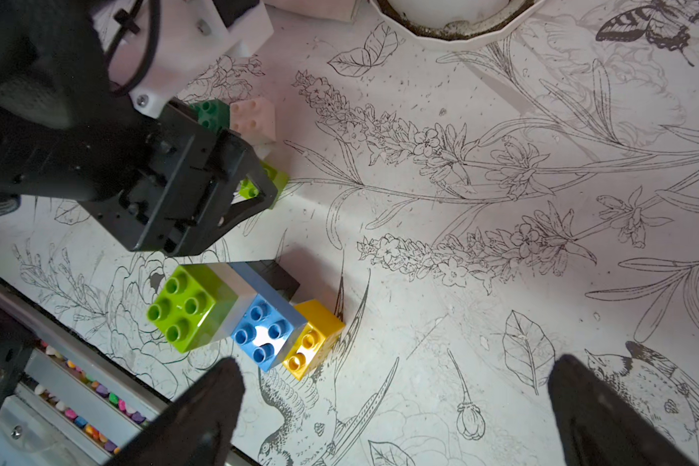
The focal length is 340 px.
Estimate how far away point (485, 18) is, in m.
0.270
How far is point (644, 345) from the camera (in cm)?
21.8
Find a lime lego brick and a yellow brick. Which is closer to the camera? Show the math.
Lime lego brick: at (195, 300), depth ≈ 17.6 cm
Yellow brick: at (321, 331), depth ≈ 22.5 cm
Comparison: 17.6 < 22.5
Answer: lime lego brick
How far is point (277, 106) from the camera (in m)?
0.303
